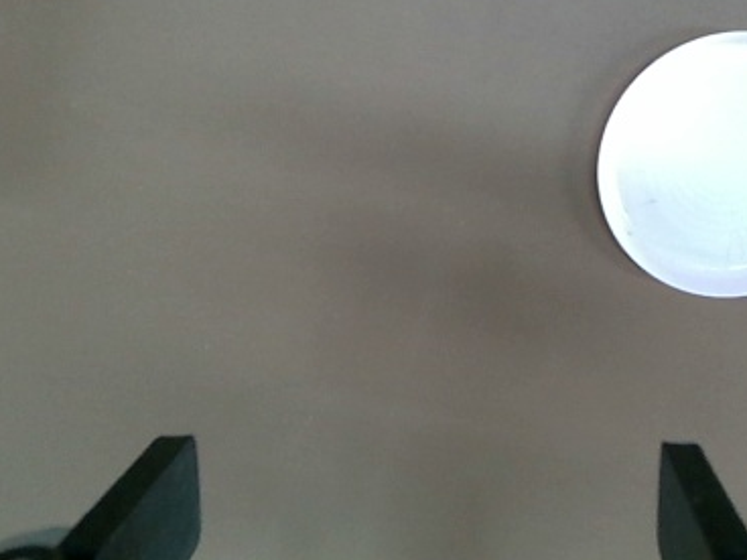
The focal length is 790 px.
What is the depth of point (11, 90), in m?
0.547
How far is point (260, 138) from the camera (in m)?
0.552
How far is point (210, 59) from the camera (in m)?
0.540
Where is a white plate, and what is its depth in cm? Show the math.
Position in the image: (733, 171)
Endpoints: (733, 33), (733, 295)
Apparent size = 295 - 33 = 262 px
Actual size ≈ 18.6 cm
Depth = focal length * actual size / apparent size = 790 * 18.6 / 262 = 56.1 cm
